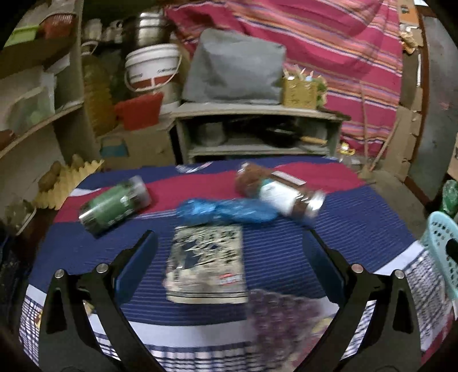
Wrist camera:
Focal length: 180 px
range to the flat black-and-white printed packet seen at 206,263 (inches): 8
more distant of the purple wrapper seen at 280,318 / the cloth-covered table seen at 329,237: cloth-covered table
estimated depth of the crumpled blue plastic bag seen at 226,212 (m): 0.23
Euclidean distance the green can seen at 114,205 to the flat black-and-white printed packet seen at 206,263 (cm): 17
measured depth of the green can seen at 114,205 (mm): 239
